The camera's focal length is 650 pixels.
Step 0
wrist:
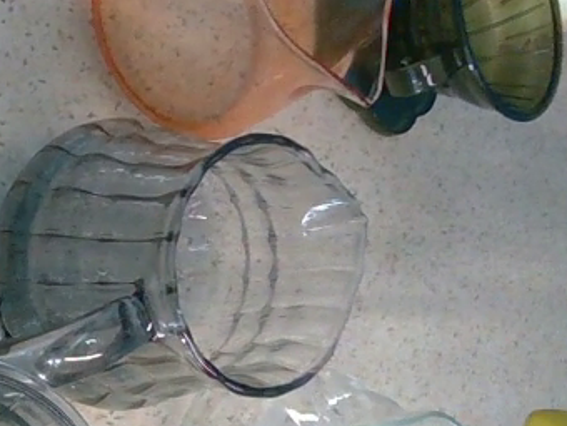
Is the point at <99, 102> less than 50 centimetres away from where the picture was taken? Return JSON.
{"value": true}
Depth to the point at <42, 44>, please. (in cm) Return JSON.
{"value_cm": 24.1}
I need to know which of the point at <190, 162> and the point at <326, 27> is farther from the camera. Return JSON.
{"value": "point at <326, 27>"}
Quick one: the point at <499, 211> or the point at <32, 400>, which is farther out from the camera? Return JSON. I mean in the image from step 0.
{"value": "point at <499, 211>"}
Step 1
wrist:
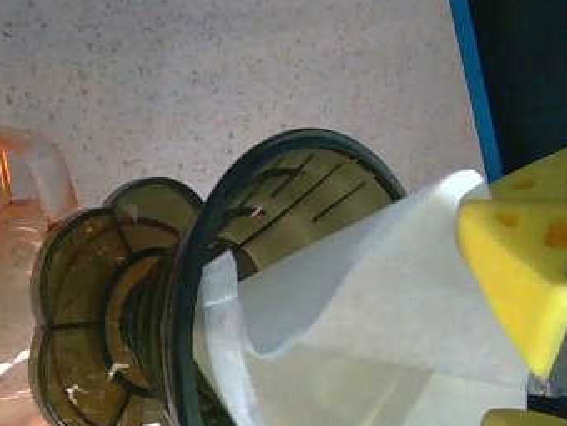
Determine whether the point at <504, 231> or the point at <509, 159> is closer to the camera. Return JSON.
{"value": "point at <504, 231>"}
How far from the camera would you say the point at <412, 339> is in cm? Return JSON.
{"value_cm": 17.8}
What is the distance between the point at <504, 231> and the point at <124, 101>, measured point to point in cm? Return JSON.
{"value_cm": 22.7}
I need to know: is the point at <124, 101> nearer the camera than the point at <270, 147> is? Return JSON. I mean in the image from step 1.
{"value": false}
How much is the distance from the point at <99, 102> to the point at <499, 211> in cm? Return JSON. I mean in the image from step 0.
{"value_cm": 32.5}
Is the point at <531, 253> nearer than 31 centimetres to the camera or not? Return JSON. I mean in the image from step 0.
{"value": false}
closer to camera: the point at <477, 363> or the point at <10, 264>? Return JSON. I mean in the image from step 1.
{"value": "point at <477, 363>"}
